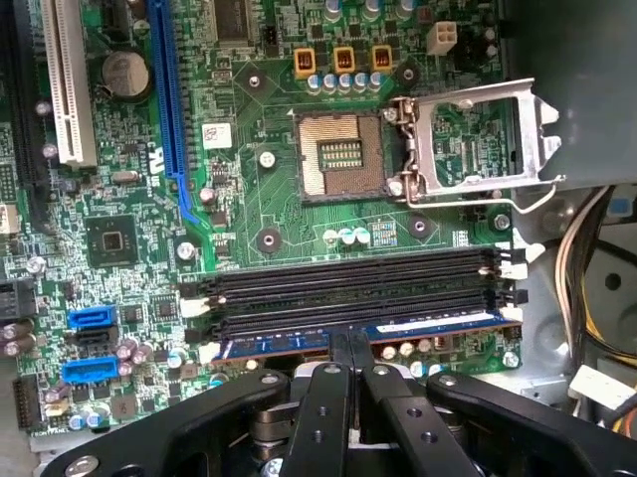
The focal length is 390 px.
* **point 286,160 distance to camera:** 7.3 in
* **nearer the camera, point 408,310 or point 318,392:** point 318,392
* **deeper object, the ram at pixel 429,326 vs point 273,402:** the ram at pixel 429,326
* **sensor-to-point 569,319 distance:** 8.3 in
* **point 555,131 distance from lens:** 6.9 in
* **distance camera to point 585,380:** 7.2 in
